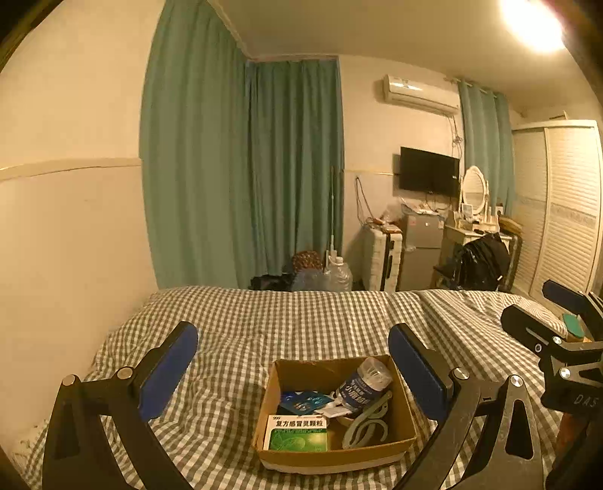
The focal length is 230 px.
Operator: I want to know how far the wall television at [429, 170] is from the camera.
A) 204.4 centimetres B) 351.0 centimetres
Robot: A) 204.4 centimetres
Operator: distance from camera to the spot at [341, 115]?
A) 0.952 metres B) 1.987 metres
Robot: B) 1.987 metres
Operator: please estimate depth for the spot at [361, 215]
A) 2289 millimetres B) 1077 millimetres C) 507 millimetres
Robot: A) 2289 millimetres
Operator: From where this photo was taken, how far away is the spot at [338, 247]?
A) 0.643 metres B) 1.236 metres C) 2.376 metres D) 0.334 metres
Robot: C) 2.376 metres
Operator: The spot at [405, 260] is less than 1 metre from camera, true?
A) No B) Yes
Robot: A) No
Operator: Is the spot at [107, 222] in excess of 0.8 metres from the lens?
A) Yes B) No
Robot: B) No
